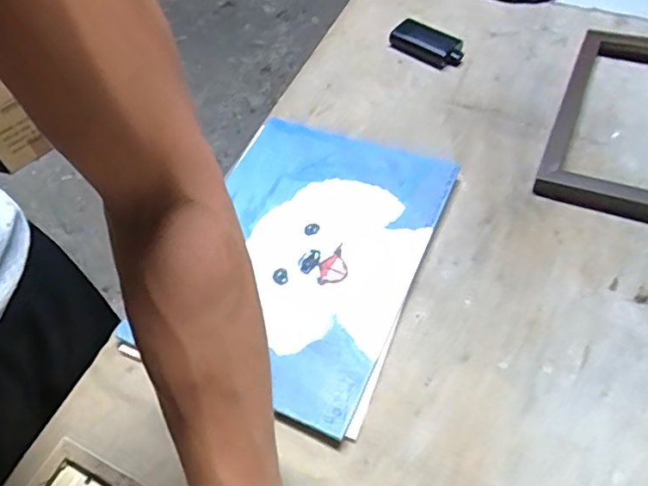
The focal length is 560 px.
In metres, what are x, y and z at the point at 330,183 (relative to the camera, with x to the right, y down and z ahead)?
(0.007, -0.063, 0.594)

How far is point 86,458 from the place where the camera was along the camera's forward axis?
43.5 centimetres

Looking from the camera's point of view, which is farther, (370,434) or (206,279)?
(370,434)

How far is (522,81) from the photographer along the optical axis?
677mm

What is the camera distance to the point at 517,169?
23.22 inches

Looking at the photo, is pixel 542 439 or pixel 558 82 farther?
pixel 558 82

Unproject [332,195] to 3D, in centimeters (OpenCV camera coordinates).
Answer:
(0.9, -5.0, 58.6)

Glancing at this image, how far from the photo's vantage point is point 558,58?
67.5 cm

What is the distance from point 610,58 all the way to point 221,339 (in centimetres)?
63.0

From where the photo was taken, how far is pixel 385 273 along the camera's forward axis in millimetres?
523

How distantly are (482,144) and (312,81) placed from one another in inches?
9.08

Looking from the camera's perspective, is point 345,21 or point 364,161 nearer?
point 364,161

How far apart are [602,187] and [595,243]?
58mm

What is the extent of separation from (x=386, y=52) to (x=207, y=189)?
0.528m

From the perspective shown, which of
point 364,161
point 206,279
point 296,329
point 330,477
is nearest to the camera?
point 206,279

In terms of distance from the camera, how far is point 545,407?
1.474 feet

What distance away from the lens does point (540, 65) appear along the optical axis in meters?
0.675

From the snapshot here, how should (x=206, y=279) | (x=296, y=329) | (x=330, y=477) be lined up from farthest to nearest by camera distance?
1. (x=296, y=329)
2. (x=330, y=477)
3. (x=206, y=279)

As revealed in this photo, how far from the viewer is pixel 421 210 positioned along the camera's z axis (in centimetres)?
55.8

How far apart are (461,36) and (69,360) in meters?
0.576

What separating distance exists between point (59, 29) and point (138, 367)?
1.210 ft

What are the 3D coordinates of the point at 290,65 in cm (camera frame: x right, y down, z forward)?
(-11.5, -60.5, 189.6)

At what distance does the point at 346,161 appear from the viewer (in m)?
0.603
